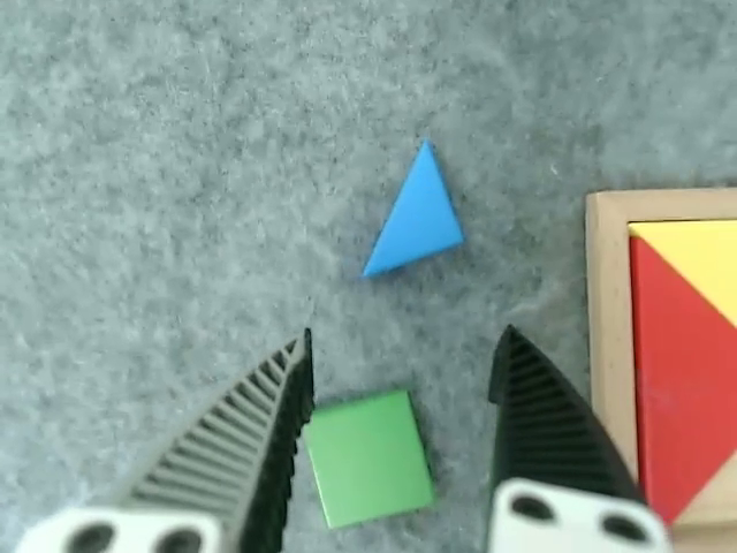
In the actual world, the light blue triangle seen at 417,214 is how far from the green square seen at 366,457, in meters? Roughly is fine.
roughly 0.08 meters

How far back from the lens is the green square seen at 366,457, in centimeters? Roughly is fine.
16 centimeters.

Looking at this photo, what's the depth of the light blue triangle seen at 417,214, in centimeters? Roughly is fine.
Maybe 16 centimeters.

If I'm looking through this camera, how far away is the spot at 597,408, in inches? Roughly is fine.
6 inches.

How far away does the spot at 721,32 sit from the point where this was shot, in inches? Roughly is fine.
Depth: 7 inches.

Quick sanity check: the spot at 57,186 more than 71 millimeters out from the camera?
yes

